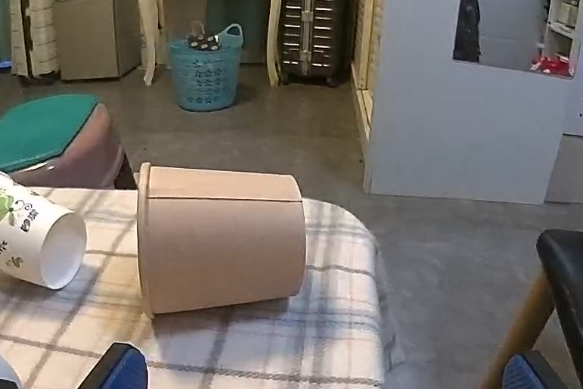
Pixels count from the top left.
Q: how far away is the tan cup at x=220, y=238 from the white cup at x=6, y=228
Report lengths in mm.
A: 147 mm
